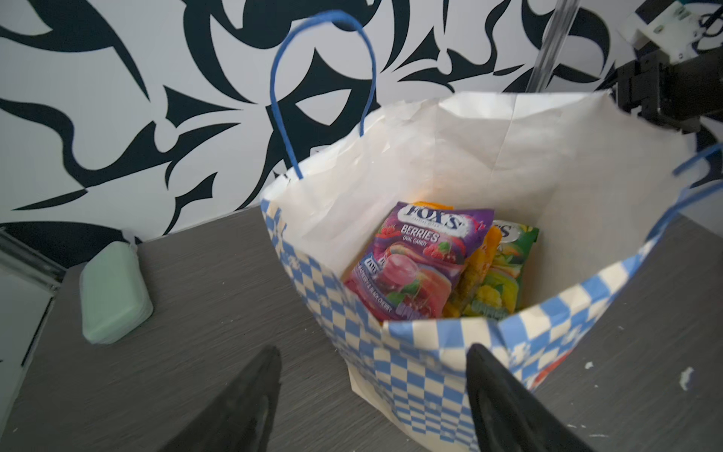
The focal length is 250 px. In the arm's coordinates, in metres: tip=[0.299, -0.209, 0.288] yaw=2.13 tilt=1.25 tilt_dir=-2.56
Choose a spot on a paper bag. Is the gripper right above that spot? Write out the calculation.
Paper bag: at (430, 376)
Going straight down, the gripper lands at: (384, 446)
Gap right in the picture ≈ 0.032 m
Gap up in the picture ≈ 0.012 m
Picture right, in the arm's axes = (cos(yaw), sin(yaw)) = (cos(2.13), sin(2.13)) = (-0.531, 0.848)
Picture up, in the arm's axes = (-sin(yaw), cos(yaw)) = (-0.848, -0.531)
Move = gap right * picture right + gap up * picture up = 0.032 * (-0.531, 0.848) + 0.012 * (-0.848, -0.531) = (-0.027, 0.021) m
New position = tip + move = (0.299, -0.209) + (-0.027, 0.021) = (0.272, -0.188) m
Length of the move = sqrt((-0.027)^2 + 0.021^2) = 0.034 m
Lined up (within 0.02 m)? 0.034 >= 0.02, so no
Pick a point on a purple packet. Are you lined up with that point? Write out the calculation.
Purple packet: at (418, 258)
Going straight down, the gripper lands at: (384, 446)
Gap right in the picture ≈ 0.047 m
Gap up in the picture ≈ 0.133 m
Picture right, in the arm's axes = (cos(yaw), sin(yaw)) = (cos(2.13), sin(2.13)) = (-0.531, 0.848)
Picture up, in the arm's axes = (-sin(yaw), cos(yaw)) = (-0.848, -0.531)
Move = gap right * picture right + gap up * picture up = 0.047 * (-0.531, 0.848) + 0.133 * (-0.848, -0.531) = (-0.138, -0.031) m
New position = tip + move = (0.299, -0.209) + (-0.138, -0.031) = (0.161, -0.240) m
Length of the move = sqrt((-0.138)^2 + (-0.031)^2) = 0.141 m
Lined up (within 0.02 m)? 0.141 >= 0.02, so no
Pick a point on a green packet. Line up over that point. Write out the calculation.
Green packet: at (505, 281)
Going straight down, the gripper lands at: (384, 446)
Gap right in the picture ≈ 0.152 m
Gap up in the picture ≈ 0.128 m
Picture right, in the arm's axes = (cos(yaw), sin(yaw)) = (cos(2.13), sin(2.13)) = (-0.531, 0.848)
Picture up, in the arm's axes = (-sin(yaw), cos(yaw)) = (-0.848, -0.531)
Move = gap right * picture right + gap up * picture up = 0.152 * (-0.531, 0.848) + 0.128 * (-0.848, -0.531) = (-0.189, 0.061) m
New position = tip + move = (0.299, -0.209) + (-0.189, 0.061) = (0.110, -0.148) m
Length of the move = sqrt((-0.189)^2 + 0.061^2) = 0.199 m
Lined up before the move (within 0.02 m)? 0.199 >= 0.02, so no
